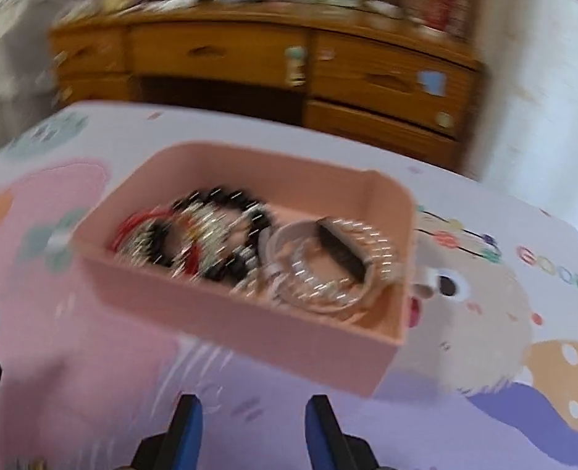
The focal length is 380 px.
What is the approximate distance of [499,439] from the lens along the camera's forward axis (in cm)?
15.9

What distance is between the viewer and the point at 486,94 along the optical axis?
1.927 ft

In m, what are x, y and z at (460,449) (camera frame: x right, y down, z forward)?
(0.090, 0.103, 0.155)

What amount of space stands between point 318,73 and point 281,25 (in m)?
0.133

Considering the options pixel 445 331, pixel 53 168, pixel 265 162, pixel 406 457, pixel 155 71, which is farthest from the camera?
pixel 155 71

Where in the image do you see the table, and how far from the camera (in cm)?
(467, 436), 16.0 cm

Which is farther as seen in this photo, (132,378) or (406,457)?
(132,378)

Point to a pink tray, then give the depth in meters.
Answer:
[270, 330], 0.166 meters

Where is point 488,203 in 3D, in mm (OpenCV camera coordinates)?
(192, -38, 331)

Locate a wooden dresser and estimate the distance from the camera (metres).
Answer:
[264,60], 0.784 metres

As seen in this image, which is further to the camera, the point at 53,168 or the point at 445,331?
the point at 53,168

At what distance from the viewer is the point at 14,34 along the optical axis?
0.866 m

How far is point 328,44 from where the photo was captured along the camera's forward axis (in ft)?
2.343

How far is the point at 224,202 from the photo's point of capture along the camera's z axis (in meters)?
0.275

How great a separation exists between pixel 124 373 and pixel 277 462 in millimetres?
91

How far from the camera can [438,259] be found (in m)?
0.260

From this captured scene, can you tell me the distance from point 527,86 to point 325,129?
527 mm

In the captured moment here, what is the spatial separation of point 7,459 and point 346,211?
0.858ft

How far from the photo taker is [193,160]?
272mm

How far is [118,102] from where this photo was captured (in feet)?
3.248
